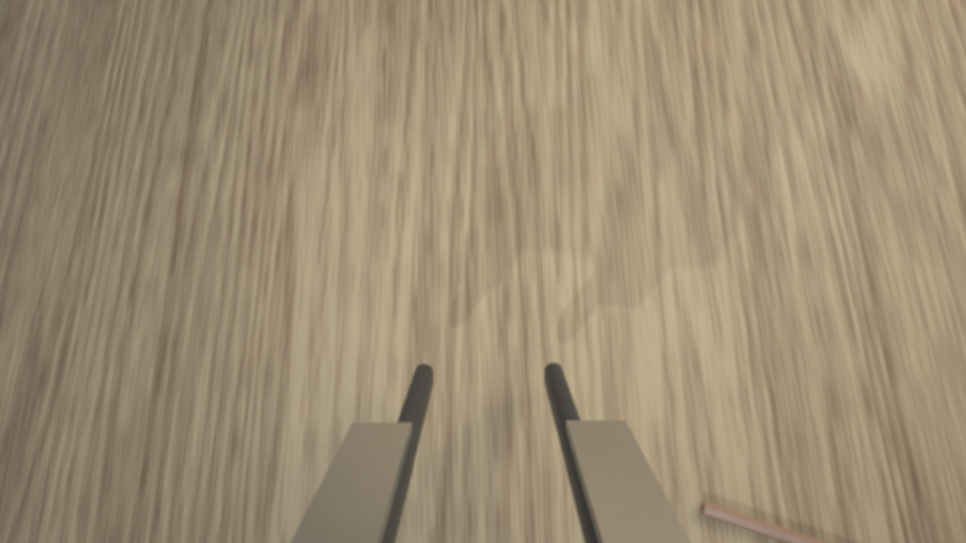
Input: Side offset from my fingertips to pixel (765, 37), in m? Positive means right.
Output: 0.131
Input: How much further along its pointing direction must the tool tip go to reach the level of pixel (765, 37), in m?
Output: 0.071
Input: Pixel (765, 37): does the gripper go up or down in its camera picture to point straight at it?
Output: up
